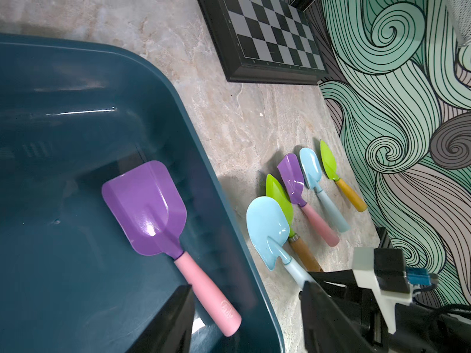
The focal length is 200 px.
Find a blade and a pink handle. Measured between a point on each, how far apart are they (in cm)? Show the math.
Blade: at (328, 158), depth ≈ 50.6 cm
Pink handle: at (222, 311), depth ≈ 22.0 cm
Gap in the image plane ≈ 29.9 cm
Depth gap = 50.6 − 22.0 = 28.6 cm
Distance = √(gap in the image plane² + depth gap²) = √(29.9² + 28.6²) = 41.4 cm
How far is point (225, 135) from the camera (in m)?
0.314
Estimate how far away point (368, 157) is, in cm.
64.0
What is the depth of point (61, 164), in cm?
18.1
